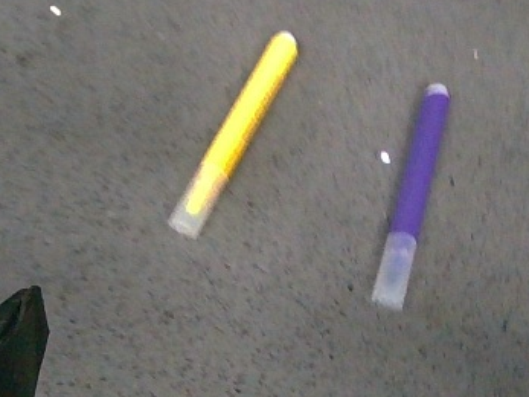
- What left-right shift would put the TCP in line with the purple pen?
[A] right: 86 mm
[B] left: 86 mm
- A
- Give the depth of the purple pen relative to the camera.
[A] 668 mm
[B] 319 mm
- B
